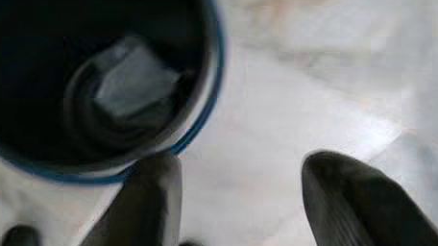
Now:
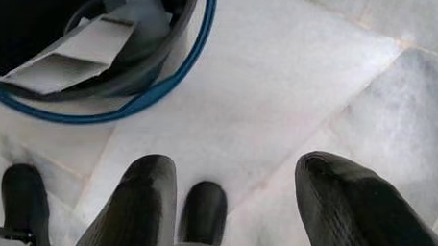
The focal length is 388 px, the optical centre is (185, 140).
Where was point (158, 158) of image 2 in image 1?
on the gripper
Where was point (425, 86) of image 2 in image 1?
[419, 171]
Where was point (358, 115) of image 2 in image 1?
hidden
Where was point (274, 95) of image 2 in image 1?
[271, 164]
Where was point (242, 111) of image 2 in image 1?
[238, 177]
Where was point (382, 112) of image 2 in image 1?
hidden
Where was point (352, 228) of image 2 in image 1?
on the gripper
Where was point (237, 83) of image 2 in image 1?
[236, 148]
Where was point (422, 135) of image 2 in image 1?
hidden
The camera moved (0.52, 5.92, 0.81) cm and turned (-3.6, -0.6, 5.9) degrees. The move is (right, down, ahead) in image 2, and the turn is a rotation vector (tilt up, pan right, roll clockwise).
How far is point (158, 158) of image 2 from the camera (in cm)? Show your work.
Same point in image 1: it moves with the camera, so can't triangulate
Depth ≈ 10.3 cm
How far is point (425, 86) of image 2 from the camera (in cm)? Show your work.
Same point in image 1: (419, 171)
Lens distortion: small
Corrected for the turn = (419, 171) rotated by (3.6, 0.6, -5.9) degrees = (425, 122)
Disparity in y = 122 − 86 = 36 px
Pixels from centre = 122 − 140 = -18 px
Depth = (focal length × move down − pixels from centre × move ahead) / disparity = (388 × 5.92 − (-18) × 0.81) / 36 = (2296.96 − (-14.58)) / 36 = 2311.54 / 36 = 64.2 cm
